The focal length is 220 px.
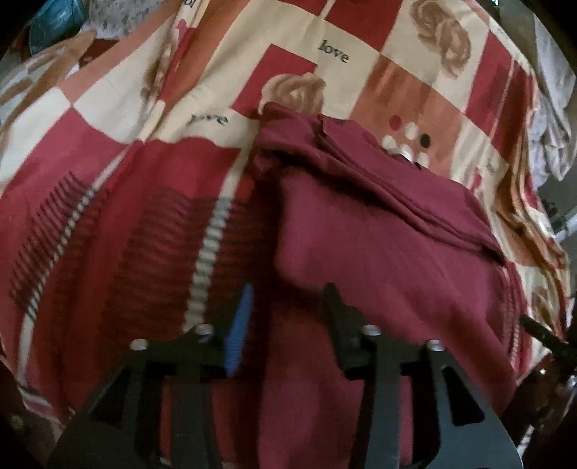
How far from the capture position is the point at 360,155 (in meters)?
0.23

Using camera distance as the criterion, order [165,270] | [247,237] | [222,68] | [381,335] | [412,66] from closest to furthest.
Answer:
[381,335]
[165,270]
[247,237]
[222,68]
[412,66]

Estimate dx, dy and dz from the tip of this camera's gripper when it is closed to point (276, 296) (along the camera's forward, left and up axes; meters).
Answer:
(0.014, 0.006, -0.006)

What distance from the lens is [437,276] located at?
0.18 metres

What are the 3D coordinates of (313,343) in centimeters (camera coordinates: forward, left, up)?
(13.0, -1.7, -6.8)

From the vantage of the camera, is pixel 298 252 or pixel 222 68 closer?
pixel 298 252

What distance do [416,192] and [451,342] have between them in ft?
0.57

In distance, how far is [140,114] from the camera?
0.691 ft

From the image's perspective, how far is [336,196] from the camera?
18.8 cm

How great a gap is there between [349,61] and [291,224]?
1.135ft

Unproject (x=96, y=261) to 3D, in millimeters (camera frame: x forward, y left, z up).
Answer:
(119, 141, -18)

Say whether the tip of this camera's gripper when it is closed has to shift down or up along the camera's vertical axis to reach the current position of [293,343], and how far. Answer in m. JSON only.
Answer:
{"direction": "down", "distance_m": 0.033}

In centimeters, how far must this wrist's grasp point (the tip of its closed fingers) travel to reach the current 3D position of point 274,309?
1.9

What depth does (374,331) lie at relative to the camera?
77 millimetres

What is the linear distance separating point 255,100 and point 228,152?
129 millimetres

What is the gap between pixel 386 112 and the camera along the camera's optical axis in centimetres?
33.9

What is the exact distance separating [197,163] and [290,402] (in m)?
0.21

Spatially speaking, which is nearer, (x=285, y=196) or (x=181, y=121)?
(x=285, y=196)

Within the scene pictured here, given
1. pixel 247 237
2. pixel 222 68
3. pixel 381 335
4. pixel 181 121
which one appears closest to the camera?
pixel 381 335

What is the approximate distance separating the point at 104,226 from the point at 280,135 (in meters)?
0.17

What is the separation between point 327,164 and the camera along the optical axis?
0.19m

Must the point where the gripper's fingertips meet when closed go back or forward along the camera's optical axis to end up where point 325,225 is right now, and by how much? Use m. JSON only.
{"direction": "forward", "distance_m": 0.039}

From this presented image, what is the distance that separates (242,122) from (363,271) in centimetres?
22.5

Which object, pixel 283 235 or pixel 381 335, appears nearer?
pixel 381 335

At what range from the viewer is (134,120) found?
0.677ft

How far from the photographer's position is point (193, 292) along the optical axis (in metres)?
0.13

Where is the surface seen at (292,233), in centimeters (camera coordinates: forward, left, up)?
(15.0, -0.4, 0.2)
